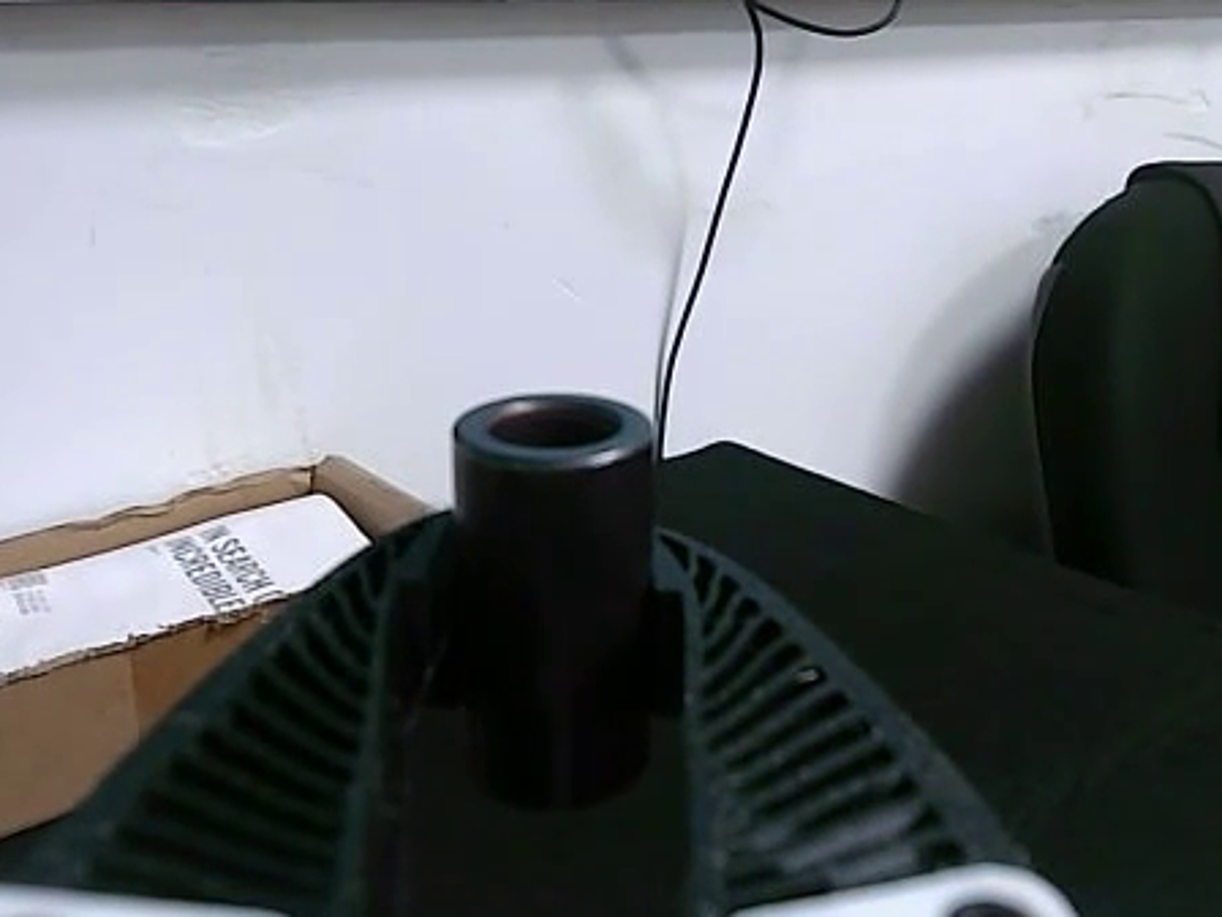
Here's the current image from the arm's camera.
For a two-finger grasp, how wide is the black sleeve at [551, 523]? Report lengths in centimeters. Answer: 2.0cm
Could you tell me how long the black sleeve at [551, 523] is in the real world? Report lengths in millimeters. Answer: 41mm
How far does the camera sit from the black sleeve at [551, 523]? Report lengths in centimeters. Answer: 11.5cm
